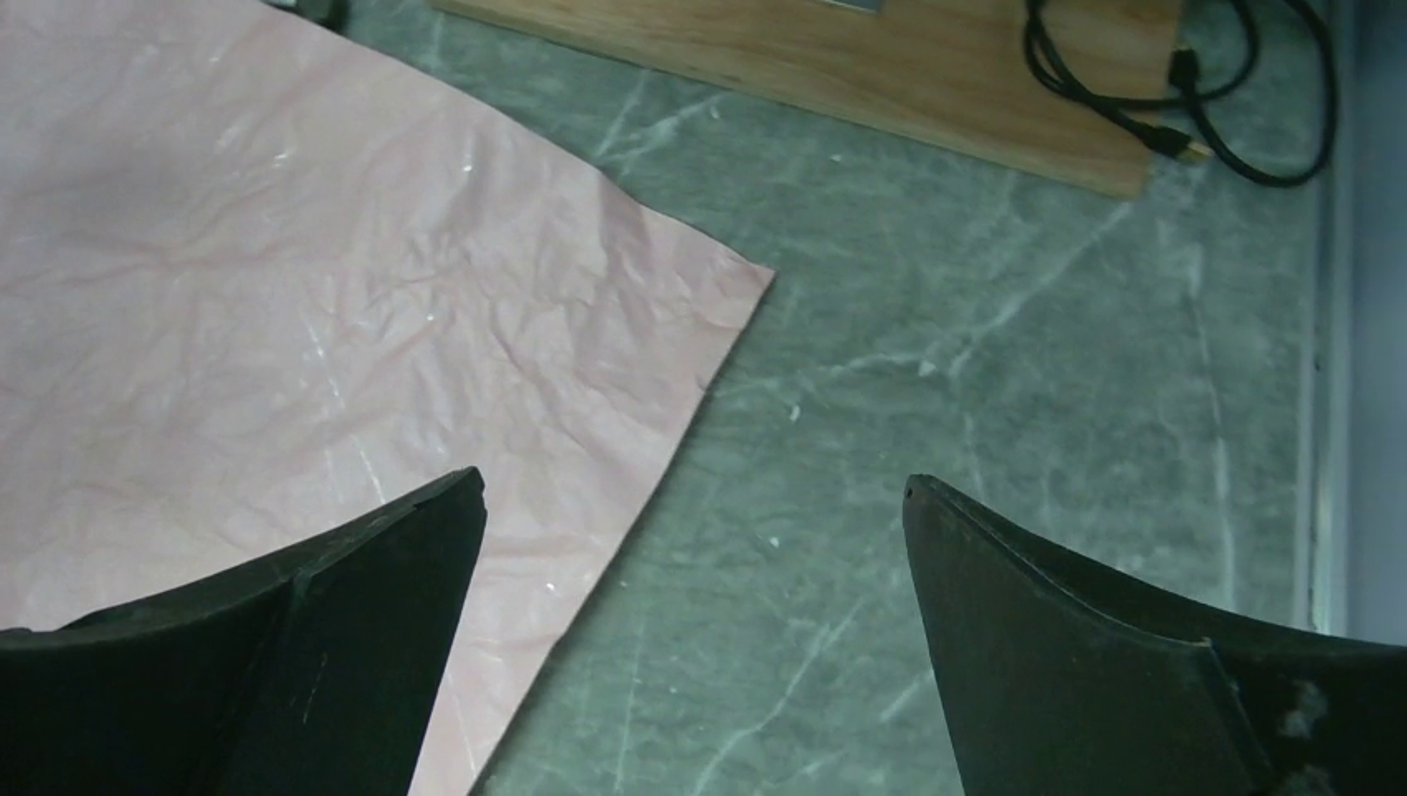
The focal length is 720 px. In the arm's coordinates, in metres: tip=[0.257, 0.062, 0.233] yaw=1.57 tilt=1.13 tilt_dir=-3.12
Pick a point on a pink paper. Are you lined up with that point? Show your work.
Pink paper: pixel (344, 299)
Where the gripper would land if it went straight down: (729, 542)
Error right in the image ≈ -0.215 m
Error up in the image ≈ 0.133 m
Image right, in the arm's axes = (cos(yaw), sin(yaw)) = (cos(1.57), sin(1.57)) = (0.001, 1.000)
Image up, in the arm's axes = (-sin(yaw), cos(yaw)) = (-1.000, 0.001)
Move = error right · image right + error up · image up = -0.215 · (0.001, 1.000) + 0.133 · (-1.000, 0.001) = (-0.133, -0.215) m
Target = tip + move = (0.257, 0.062) + (-0.133, -0.215) = (0.124, -0.153) m
Distance to move = √((-0.133)² + (-0.215)²) = 0.253 m
Lined up (within 0.02 m)? 0.253 ≥ 0.02, so no
